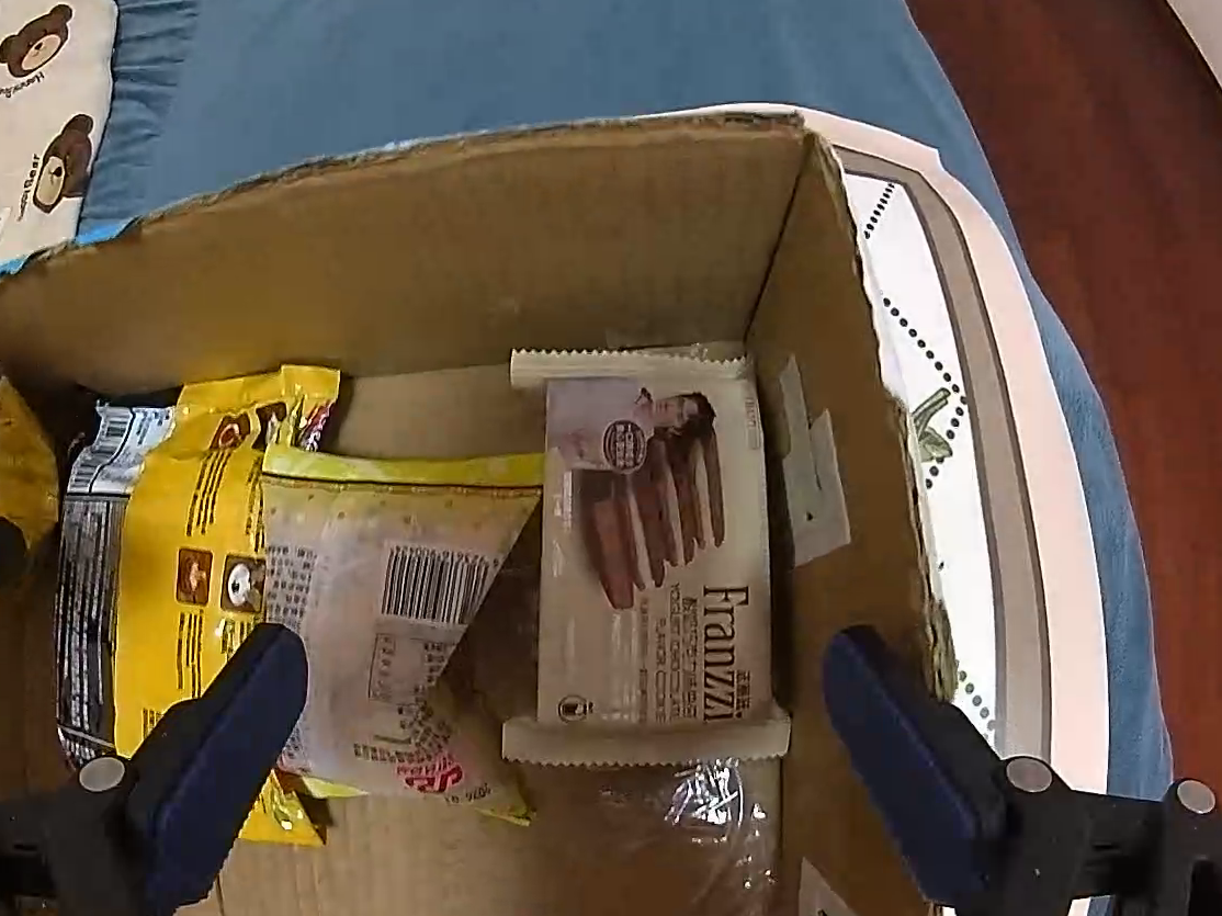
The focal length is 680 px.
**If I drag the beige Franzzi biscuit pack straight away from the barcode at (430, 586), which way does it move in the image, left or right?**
Right

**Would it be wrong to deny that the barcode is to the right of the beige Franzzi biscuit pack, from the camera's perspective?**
No

